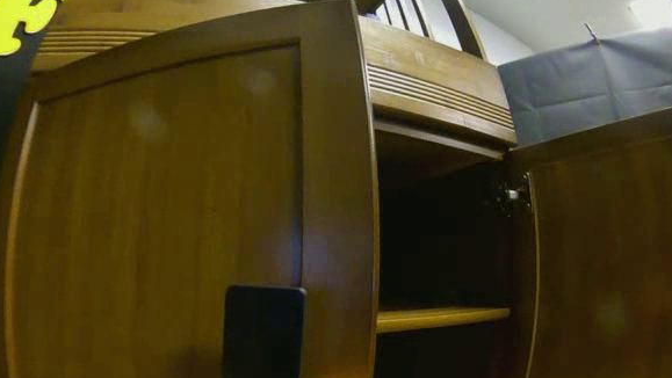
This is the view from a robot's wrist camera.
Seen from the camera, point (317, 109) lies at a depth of 17.6 cm.
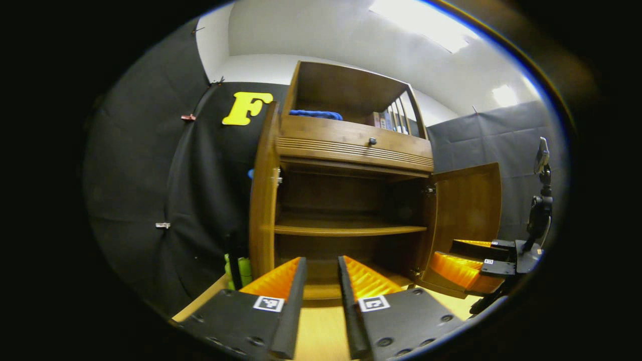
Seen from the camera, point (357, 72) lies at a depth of 61.3 cm.
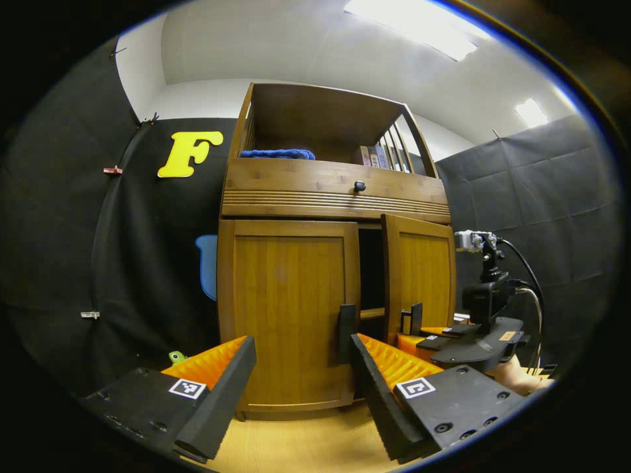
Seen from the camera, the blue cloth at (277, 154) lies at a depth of 47.5 cm.
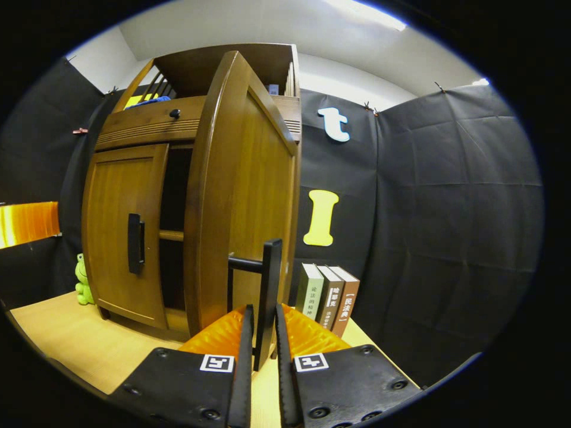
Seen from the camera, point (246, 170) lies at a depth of 15.5 cm.
